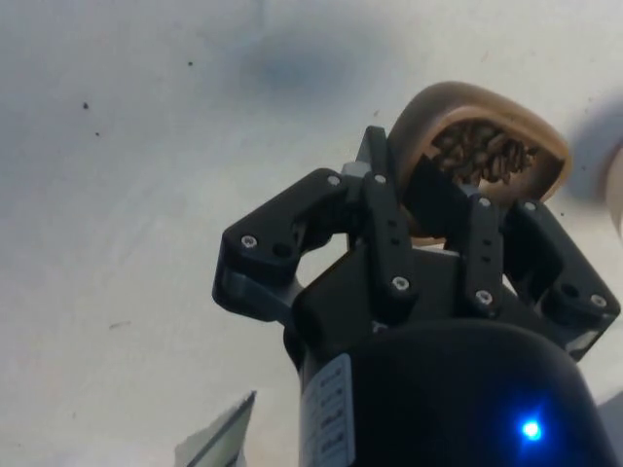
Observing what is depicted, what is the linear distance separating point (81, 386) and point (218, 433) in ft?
0.499

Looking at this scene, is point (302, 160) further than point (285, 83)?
Yes

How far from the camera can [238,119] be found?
1.156ft

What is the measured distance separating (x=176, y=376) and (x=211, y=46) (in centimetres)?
30.0

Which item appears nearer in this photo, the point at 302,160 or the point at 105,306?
the point at 302,160

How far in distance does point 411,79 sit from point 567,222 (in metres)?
0.203

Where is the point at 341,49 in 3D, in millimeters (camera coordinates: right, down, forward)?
(15, -110, 335)

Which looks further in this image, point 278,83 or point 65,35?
point 278,83

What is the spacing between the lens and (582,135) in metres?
0.415

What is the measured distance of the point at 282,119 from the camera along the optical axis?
1.176ft

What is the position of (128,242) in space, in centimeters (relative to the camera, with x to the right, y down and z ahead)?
(-12.5, -0.1, 40.1)

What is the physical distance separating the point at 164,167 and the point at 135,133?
0.029 metres

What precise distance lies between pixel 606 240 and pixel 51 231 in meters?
0.432

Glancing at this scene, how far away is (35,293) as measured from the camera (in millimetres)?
416

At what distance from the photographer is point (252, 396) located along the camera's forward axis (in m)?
0.557

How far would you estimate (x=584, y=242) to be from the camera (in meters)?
0.498

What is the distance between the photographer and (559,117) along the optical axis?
0.400 metres

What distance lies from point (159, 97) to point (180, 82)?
15 millimetres

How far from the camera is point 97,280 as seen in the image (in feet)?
1.374

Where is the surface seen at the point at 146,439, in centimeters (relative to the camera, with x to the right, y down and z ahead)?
(-16.0, 18.7, 57.1)

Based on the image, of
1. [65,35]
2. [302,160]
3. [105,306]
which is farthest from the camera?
[105,306]

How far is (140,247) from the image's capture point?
0.406 m

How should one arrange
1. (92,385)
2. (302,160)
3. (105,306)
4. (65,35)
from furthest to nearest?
(92,385), (105,306), (302,160), (65,35)
